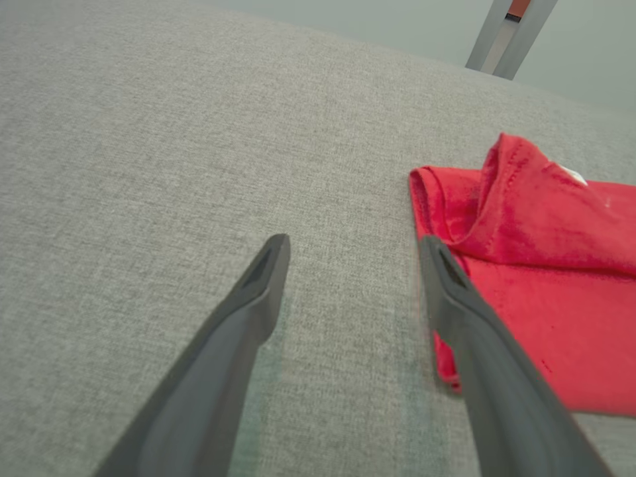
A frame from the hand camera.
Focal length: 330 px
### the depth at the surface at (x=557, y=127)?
Roughly 23.4 cm.

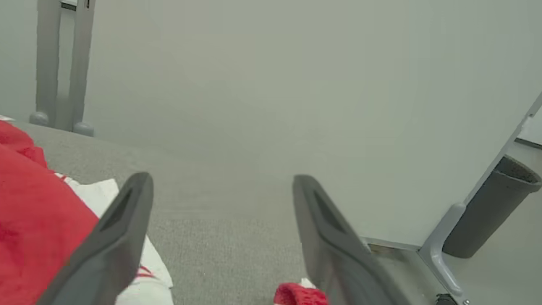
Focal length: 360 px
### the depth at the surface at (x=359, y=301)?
Roughly 7.2 cm.

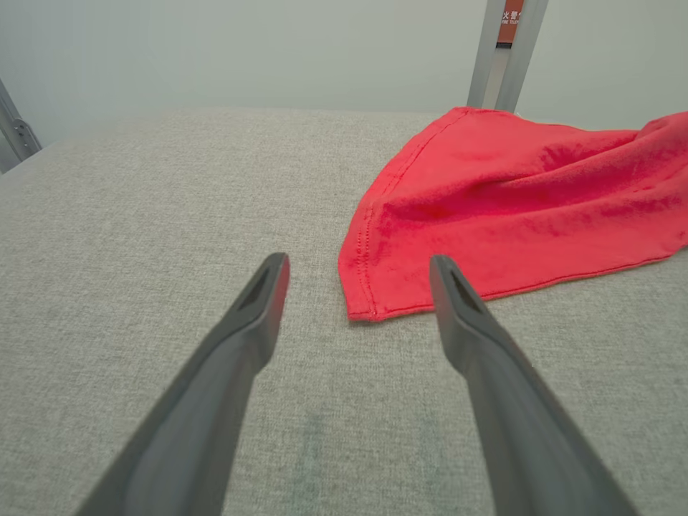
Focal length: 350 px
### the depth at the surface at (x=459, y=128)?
Roughly 32.9 cm.

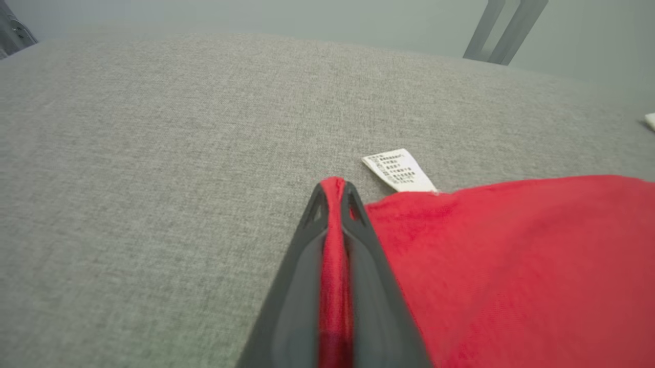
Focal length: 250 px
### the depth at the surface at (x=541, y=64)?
Roughly 47.7 cm.

